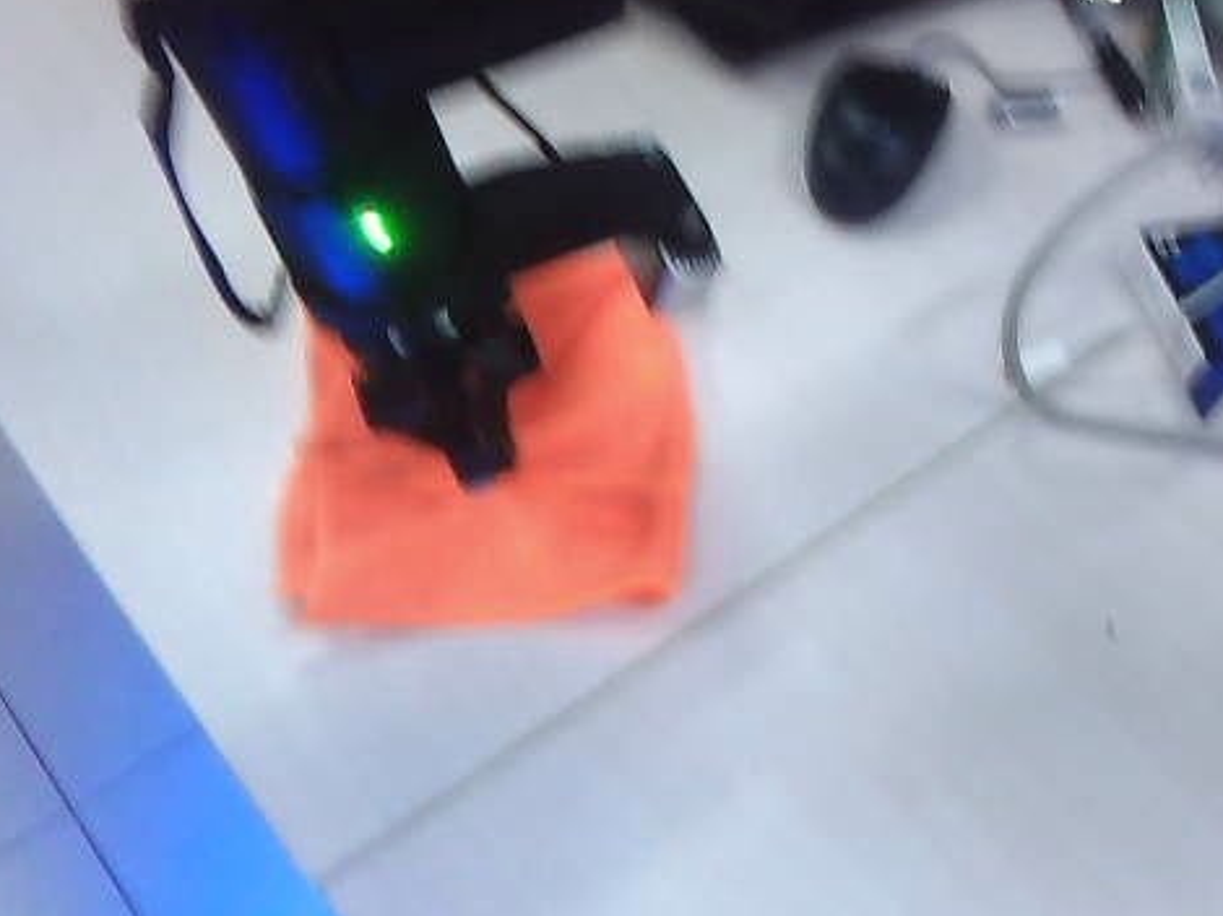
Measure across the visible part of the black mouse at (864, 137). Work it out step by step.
Real span ≈ 5.7 cm
Edges: (816, 113), (923, 166)
Apparent span = √((923 - 816)² + (166 - 113)²) = 119 px
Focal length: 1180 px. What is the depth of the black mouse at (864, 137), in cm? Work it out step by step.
Depth = focal length · real span / apparent span = 1180 · 5.7 / 119 = 56.5 cm
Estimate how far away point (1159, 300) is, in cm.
54.0
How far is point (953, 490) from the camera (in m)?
0.49
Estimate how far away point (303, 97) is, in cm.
30.3
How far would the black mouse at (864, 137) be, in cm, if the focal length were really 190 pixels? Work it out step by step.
Depth = focal length · real span / apparent span = 190 · 5.7 / 119 = 9.1 cm
